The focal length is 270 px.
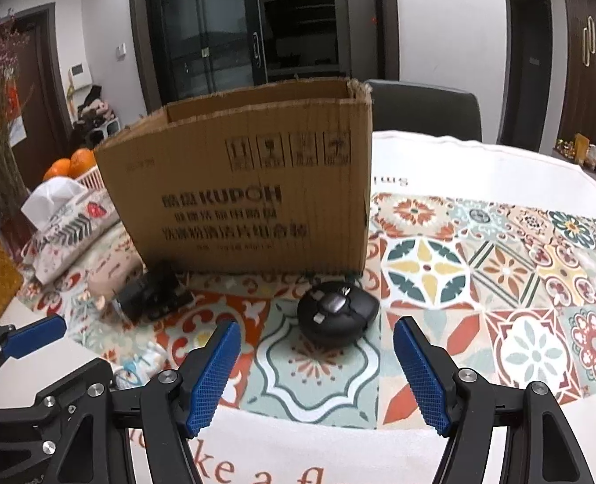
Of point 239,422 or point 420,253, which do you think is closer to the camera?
point 239,422

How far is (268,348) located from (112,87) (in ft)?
7.057

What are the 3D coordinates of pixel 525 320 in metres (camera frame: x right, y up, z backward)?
(0.198, -0.068, -0.167)

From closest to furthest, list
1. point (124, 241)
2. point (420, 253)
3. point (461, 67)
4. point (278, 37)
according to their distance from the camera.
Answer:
1. point (420, 253)
2. point (124, 241)
3. point (461, 67)
4. point (278, 37)

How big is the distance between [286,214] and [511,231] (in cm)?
27.9

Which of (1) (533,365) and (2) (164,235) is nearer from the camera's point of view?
(1) (533,365)

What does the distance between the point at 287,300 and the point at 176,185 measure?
131 millimetres

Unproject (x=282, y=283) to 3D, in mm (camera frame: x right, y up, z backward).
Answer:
(-14, -37, -243)

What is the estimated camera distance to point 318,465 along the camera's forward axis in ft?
0.394

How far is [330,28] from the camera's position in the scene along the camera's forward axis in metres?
2.482

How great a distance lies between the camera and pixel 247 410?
0.154 metres

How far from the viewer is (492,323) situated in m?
0.175

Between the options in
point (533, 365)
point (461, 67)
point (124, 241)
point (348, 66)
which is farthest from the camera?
point (348, 66)

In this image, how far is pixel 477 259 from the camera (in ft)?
0.764

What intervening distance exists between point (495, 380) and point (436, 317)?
7.3 cm

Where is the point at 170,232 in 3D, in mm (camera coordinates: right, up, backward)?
(-116, 10, -227)

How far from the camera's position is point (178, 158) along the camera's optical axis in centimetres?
17.7

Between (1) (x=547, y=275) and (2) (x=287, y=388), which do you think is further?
(1) (x=547, y=275)

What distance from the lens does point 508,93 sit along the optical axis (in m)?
2.255

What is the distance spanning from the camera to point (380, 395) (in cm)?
15.2

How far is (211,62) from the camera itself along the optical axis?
1.330m

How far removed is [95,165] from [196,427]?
23.94 inches

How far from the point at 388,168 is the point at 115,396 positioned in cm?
43.8
